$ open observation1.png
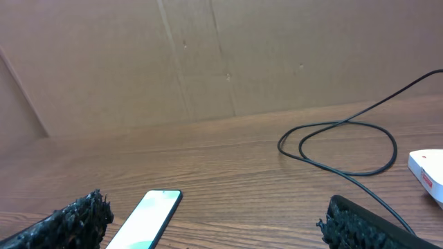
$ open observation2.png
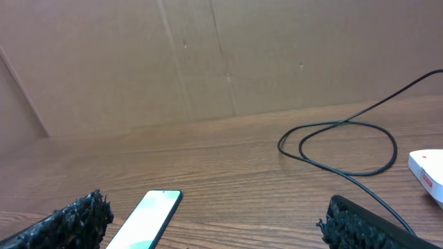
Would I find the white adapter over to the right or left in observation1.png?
Right
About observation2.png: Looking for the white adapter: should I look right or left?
Right
